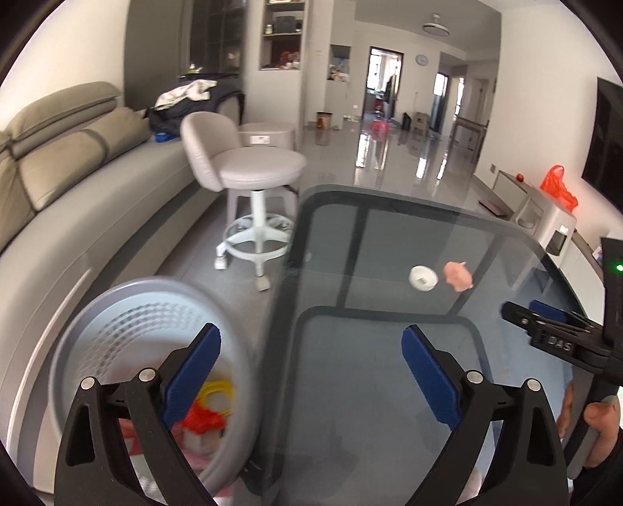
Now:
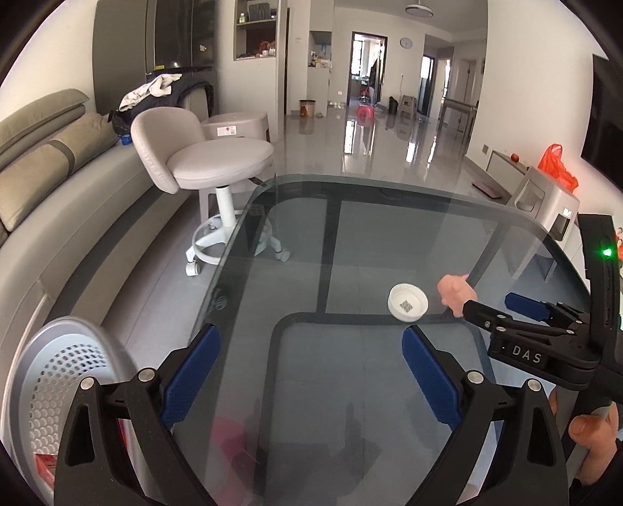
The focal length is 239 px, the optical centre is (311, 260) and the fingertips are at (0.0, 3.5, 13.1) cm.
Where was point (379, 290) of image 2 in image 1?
[392, 290]
